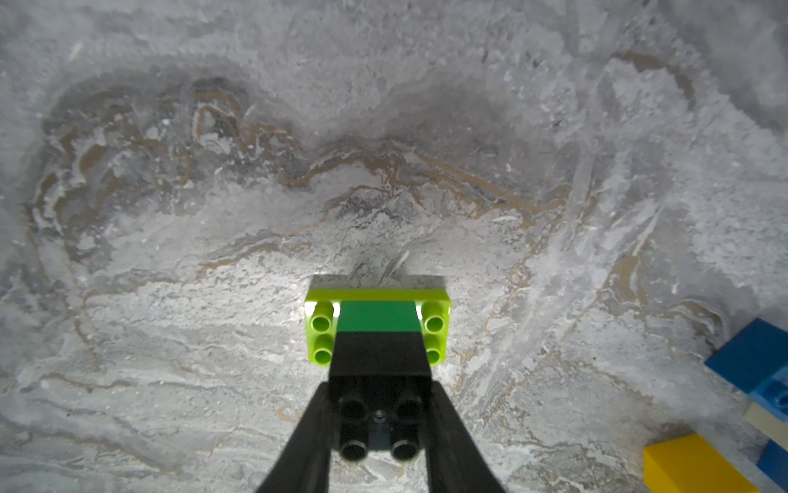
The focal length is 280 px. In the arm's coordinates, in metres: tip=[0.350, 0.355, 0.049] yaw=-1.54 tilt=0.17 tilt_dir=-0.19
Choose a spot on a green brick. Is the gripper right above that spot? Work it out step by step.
Green brick: at (378, 316)
Spot straight below the gripper: (383, 399)
Offset right in the picture ≈ -0.001 m
Offset up in the picture ≈ 0.017 m
Picture right, in the arm's axes = (cos(yaw), sin(yaw)) = (cos(-1.54), sin(-1.54)) = (0.031, -1.000)
Picture up, in the arm's axes = (-sin(yaw), cos(yaw)) = (1.000, 0.031)
Move = offset right · picture right + offset up · picture up = -0.001 · (0.031, -1.000) + 0.017 · (1.000, 0.031) = (0.017, 0.002) m
New position = tip + move = (0.350, 0.355) + (0.017, 0.002) = (0.367, 0.357) m
Length of the move = √(0.017² + 0.002²) = 0.017 m
Lined up (within 0.02 m)? 0.017 < 0.02, so yes
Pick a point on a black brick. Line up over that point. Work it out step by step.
Black brick: at (380, 354)
Spot straight below the gripper: (383, 399)
Offset right in the picture ≈ -0.002 m
Offset up in the picture ≈ 0.015 m
Picture right, in the arm's axes = (cos(yaw), sin(yaw)) = (cos(-1.54), sin(-1.54)) = (0.031, -1.000)
Picture up, in the arm's axes = (-sin(yaw), cos(yaw)) = (1.000, 0.031)
Move = offset right · picture right + offset up · picture up = -0.002 · (0.031, -1.000) + 0.015 · (1.000, 0.031) = (0.015, 0.002) m
New position = tip + move = (0.350, 0.355) + (0.015, 0.002) = (0.365, 0.357) m
Length of the move = √(0.015² + 0.002²) = 0.015 m
Lined up before moving (within 0.02 m)? 0.015 < 0.02, so yes
